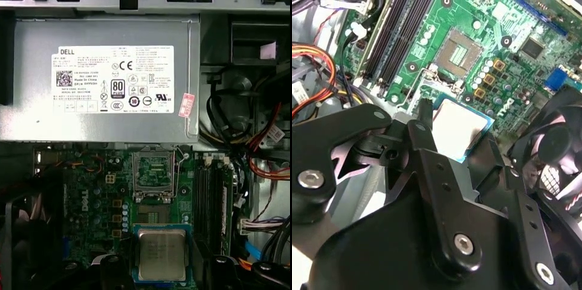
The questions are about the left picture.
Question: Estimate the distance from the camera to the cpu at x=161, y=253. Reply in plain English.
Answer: Roughly 14.9 centimetres from the viewpoint.

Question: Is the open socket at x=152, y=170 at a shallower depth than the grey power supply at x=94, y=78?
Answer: No

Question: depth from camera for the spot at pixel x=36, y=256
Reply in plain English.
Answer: Around 19.0 centimetres.

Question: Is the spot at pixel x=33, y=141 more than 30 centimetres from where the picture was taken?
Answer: No

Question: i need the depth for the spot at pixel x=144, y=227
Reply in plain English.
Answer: I'd estimate 15.4 centimetres.

